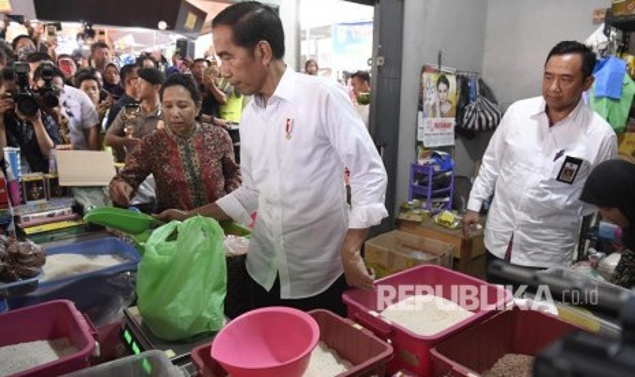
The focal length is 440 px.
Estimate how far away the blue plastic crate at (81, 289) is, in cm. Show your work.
Edge pixels: (10, 297), (134, 297)
True size ≈ 36.0 cm
Size in pixels = 134 − 10 = 124 px
Distance = focal length × true size ÷ size in pixels = 440 × 36.0 ÷ 124 = 127.7 cm
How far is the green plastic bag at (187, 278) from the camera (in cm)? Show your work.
Edge pixels: (181, 221), (181, 339)
True size ≈ 29.4 cm
Size in pixels = 339 − 221 = 118 px
Distance = focal length × true size ÷ size in pixels = 440 × 29.4 ÷ 118 = 109.6 cm
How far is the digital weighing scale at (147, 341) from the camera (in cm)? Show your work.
Edge pixels: (123, 310), (209, 341)
True size ≈ 23.5 cm
Size in pixels = √((209 − 123)² + (341 − 310)²) = 91 px
Distance = focal length × true size ÷ size in pixels = 440 × 23.5 ÷ 91 = 113.6 cm
